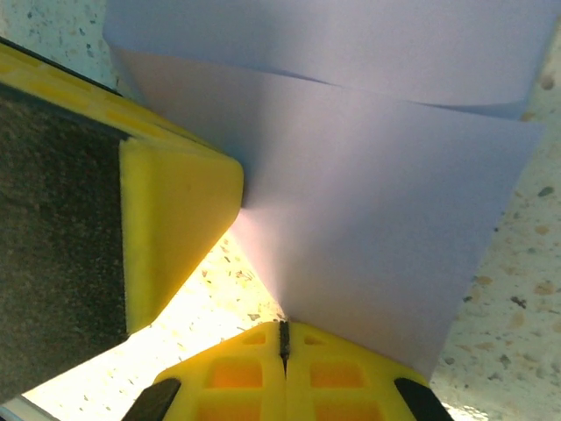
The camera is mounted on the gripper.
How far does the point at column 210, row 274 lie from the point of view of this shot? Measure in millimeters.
Looks like 103 millimeters.
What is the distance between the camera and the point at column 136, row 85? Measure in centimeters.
About 9.4 centimeters.
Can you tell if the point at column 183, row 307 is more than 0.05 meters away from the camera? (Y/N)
Y
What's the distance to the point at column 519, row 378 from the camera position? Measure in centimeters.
Looks like 7.2 centimeters.
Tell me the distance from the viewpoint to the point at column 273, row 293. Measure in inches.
The camera is 3.7 inches from the point at column 273, row 293.
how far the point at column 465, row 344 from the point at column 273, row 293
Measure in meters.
About 0.047 meters.
